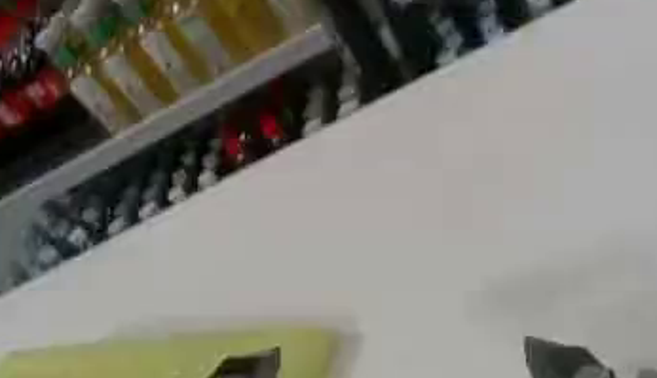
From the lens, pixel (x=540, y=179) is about 33.4 cm away.
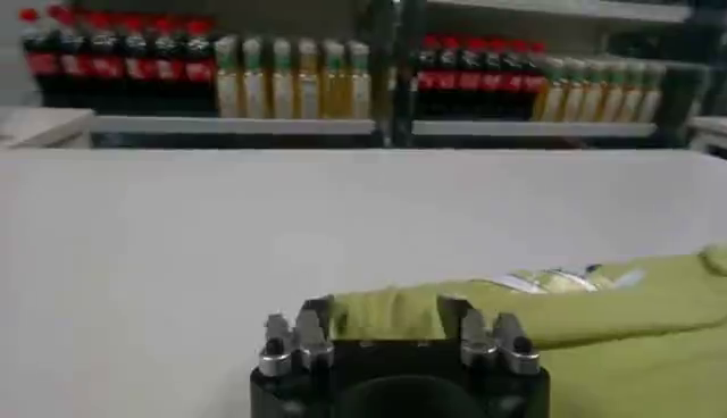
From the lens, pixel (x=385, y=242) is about 34.4 cm away.
